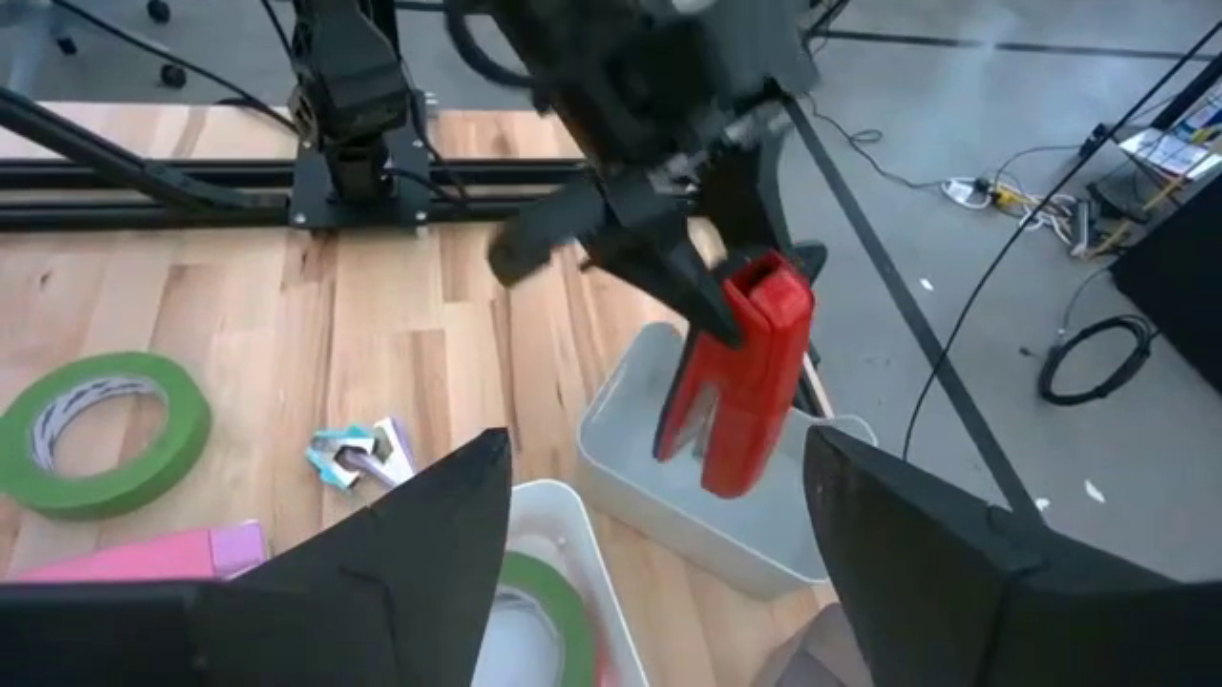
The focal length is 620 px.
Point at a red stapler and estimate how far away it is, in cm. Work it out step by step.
Position in the image: (743, 374)
Endpoints: (683, 351), (795, 391)
Span in pixels = √((795 - 683)² + (391 - 351)²) = 119 px
True span ≈ 5.8 cm
Depth = focal length × true span / span in pixels = 620 × 5.8 / 119 = 30.2 cm
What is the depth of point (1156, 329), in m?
1.976
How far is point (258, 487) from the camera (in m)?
0.440
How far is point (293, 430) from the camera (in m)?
0.469
